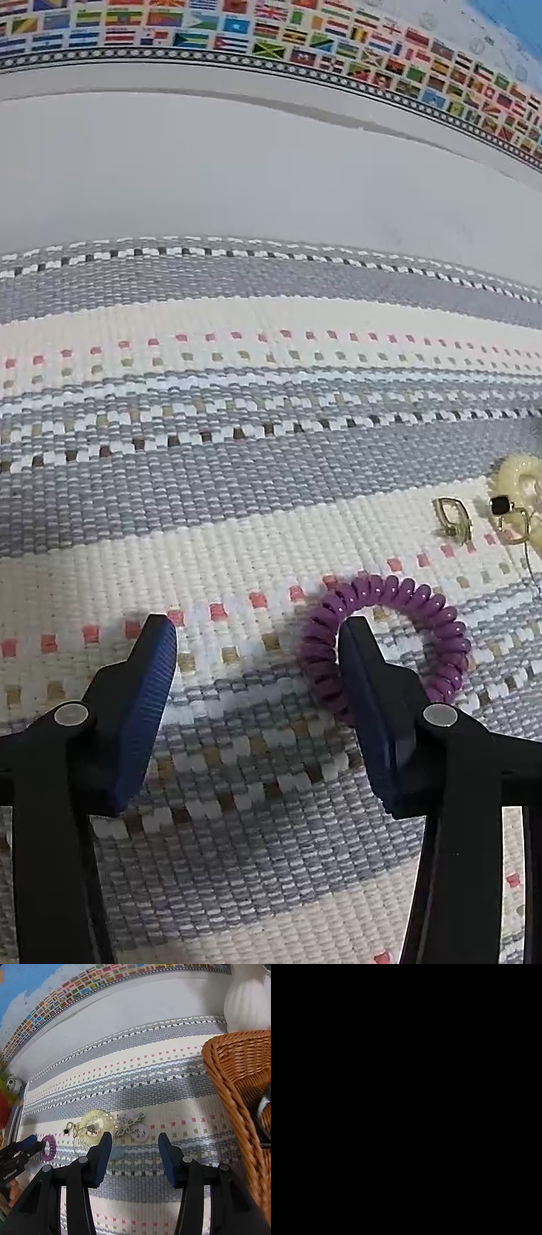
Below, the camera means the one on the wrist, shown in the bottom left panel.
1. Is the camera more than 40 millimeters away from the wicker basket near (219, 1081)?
yes
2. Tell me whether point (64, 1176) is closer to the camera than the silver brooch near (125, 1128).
yes
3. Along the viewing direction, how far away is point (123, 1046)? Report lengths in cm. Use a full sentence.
From the lens, point (123, 1046) is about 23.5 centimeters away.
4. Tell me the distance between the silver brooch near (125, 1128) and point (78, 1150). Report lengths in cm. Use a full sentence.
The distance of the silver brooch near (125, 1128) from point (78, 1150) is about 8.4 centimeters.
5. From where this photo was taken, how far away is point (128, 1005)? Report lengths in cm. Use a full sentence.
The depth of point (128, 1005) is 20.7 centimeters.
